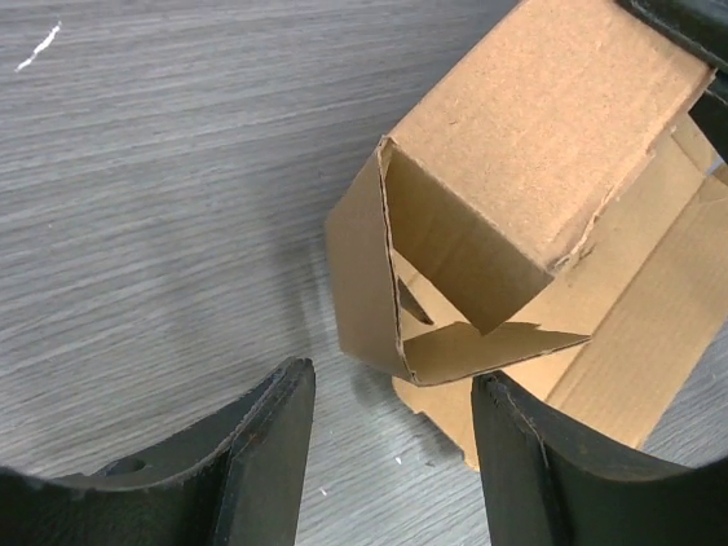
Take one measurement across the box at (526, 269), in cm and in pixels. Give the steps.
Real size ≈ 15.9 cm
Opposite edges: (427, 412), (679, 50)
Apparent size = √((679 − 427)² + (412 − 50)²) = 441 px
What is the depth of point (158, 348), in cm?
19.0
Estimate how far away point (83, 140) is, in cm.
18.9
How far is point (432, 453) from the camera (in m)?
0.225
